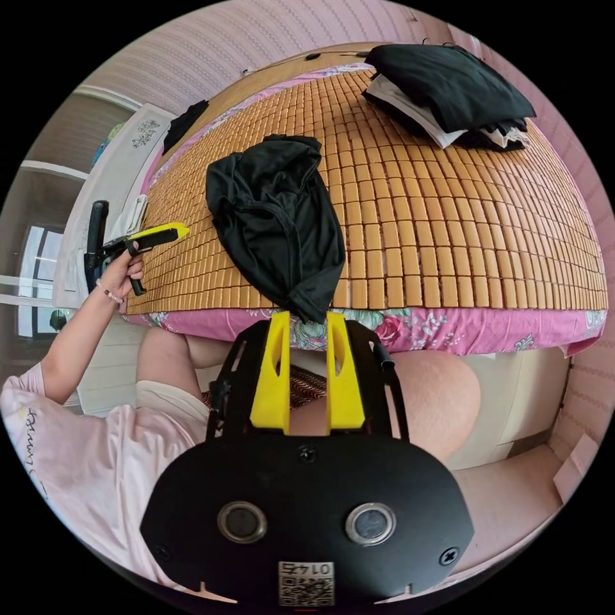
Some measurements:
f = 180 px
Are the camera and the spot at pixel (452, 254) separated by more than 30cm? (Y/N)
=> N
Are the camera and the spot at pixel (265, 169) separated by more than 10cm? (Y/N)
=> Y
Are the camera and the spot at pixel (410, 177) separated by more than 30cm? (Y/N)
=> N
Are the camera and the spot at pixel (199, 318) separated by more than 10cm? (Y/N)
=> Y
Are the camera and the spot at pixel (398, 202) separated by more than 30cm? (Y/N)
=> N
